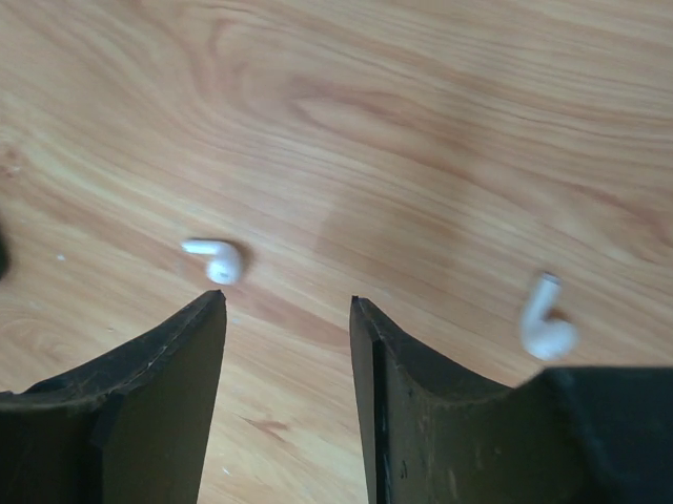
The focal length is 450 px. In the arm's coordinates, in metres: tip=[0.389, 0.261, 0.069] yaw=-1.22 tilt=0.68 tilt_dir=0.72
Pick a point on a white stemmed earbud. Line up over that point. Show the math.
White stemmed earbud: at (225, 265)
Going straight down, the gripper lands at: (324, 262)
Gap right in the image ≈ -0.044 m
Gap up in the image ≈ -0.003 m
Image right, in the arm's axes = (cos(yaw), sin(yaw)) = (cos(-1.22), sin(-1.22)) = (0.344, -0.939)
Image up, in the arm's axes = (-sin(yaw), cos(yaw)) = (0.939, 0.344)
Move = gap right × image right + gap up × image up = -0.044 × (0.344, -0.939) + (-0.003) × (0.939, 0.344) = (-0.018, 0.040) m
Goal = tip + move = (0.389, 0.261) + (-0.018, 0.040) = (0.371, 0.301) m
Length of the move = √((-0.018)² + 0.040²) = 0.044 m
Lined up to begin with (within 0.02 m)? 0.044 ≥ 0.02, so no
